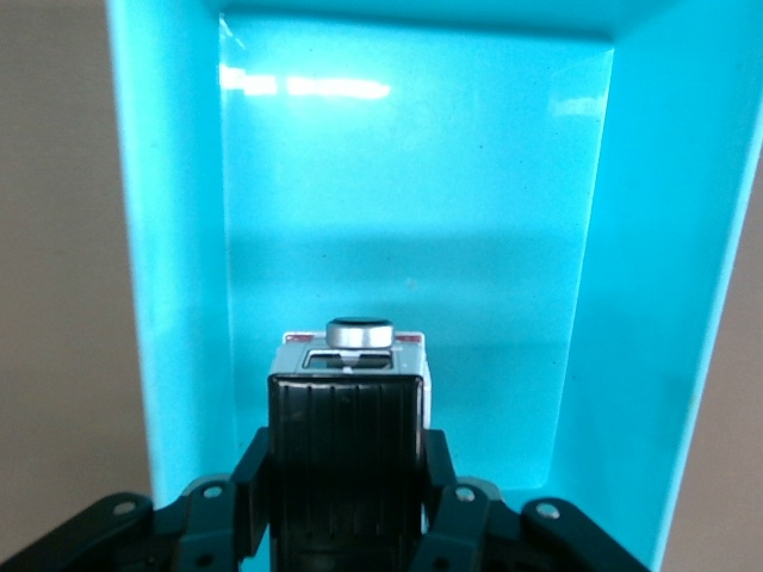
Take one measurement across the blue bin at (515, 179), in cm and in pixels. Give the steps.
Real span: about 24.1 cm
Edges: (134, 284), (726, 284)
Span in the image = 726 - 134 = 592 px
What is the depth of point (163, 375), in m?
0.19
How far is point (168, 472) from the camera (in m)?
0.20
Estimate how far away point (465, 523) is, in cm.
10.4
